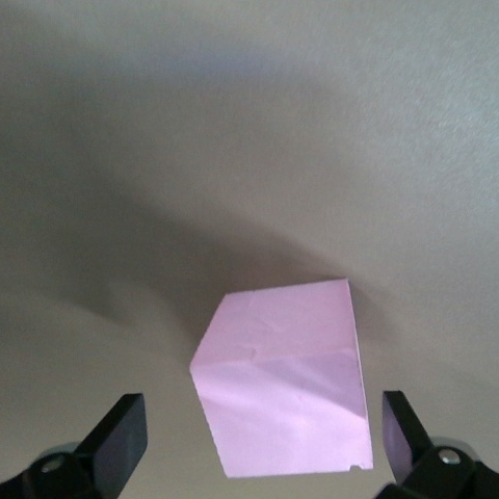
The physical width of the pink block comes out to 6 cm.
